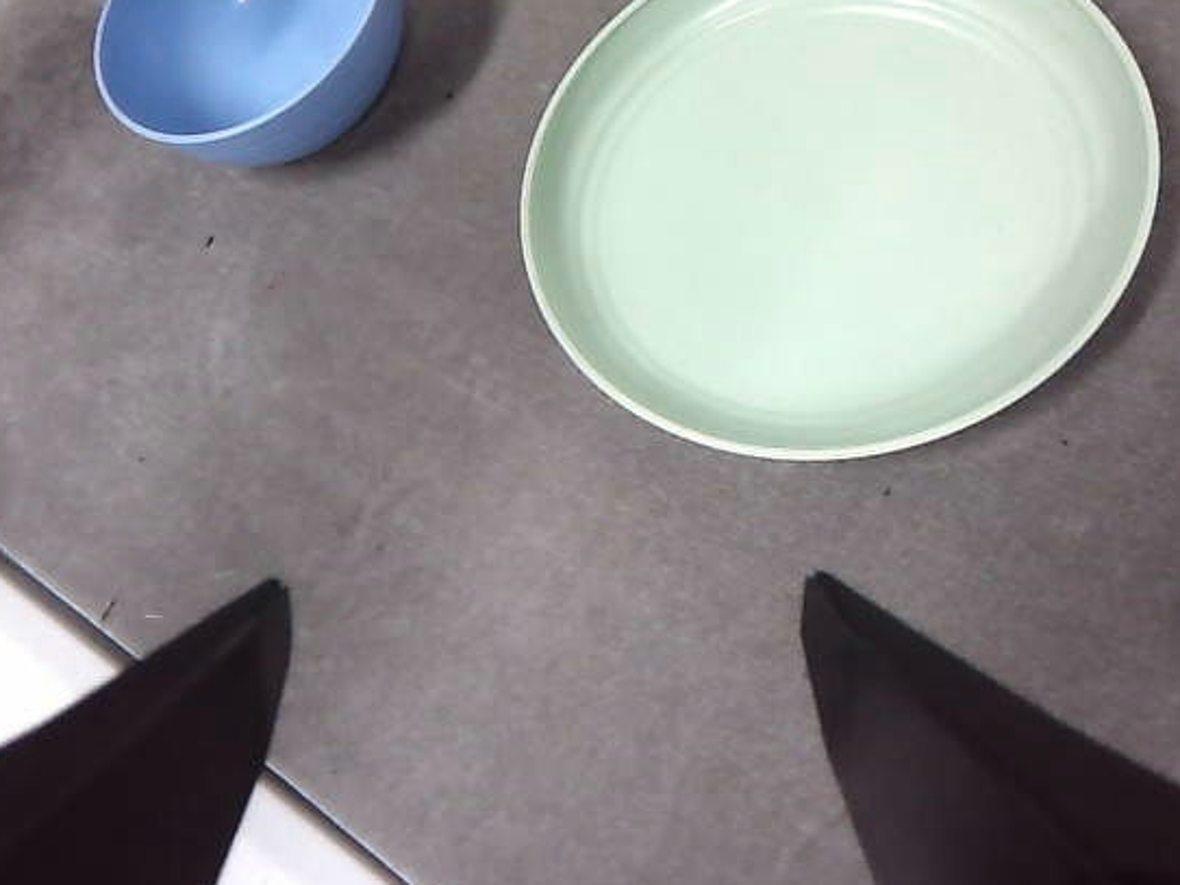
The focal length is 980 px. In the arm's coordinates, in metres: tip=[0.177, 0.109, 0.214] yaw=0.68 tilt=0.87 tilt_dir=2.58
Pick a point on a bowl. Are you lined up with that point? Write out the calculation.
Bowl: at (255, 7)
Spot straight below the gripper: (777, 742)
Gap right in the picture ≈ -0.205 m
Gap up in the picture ≈ 0.320 m
Picture right, in the arm's axes = (cos(yaw), sin(yaw)) = (cos(0.68), sin(0.68)) = (0.778, 0.629)
Picture up, in the arm's axes = (-sin(yaw), cos(yaw)) = (-0.629, 0.778)
Move = gap right × picture right + gap up × picture up = -0.205 × (0.778, 0.629) + 0.320 × (-0.629, 0.778) = (-0.361, 0.120) m
Target = tip + move = (0.177, 0.109) + (-0.361, 0.120) = (-0.184, 0.229) m
Distance to move = √((-0.361)² + 0.120²) = 0.380 m
Lined up (within 0.02 m)? 0.380 ≥ 0.02, so no
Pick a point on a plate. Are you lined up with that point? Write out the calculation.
Plate: at (846, 181)
Spot straight below the gripper: (777, 742)
Gap right in the picture ≈ 0.041 m
Gap up in the picture ≈ 0.180 m
Picture right, in the arm's axes = (cos(yaw), sin(yaw)) = (cos(0.68), sin(0.68)) = (0.778, 0.629)
Picture up, in the arm's axes = (-sin(yaw), cos(yaw)) = (-0.629, 0.778)
Move = gap right × picture right + gap up × picture up = 0.041 × (0.778, 0.629) + 0.180 × (-0.629, 0.778) = (-0.081, 0.166) m
Target = tip + move = (0.177, 0.109) + (-0.081, 0.166) = (0.096, 0.275) m
Distance to move = √((-0.081)² + 0.166²) = 0.185 m
Lined up (within 0.02 m)? 0.185 ≥ 0.02, so no
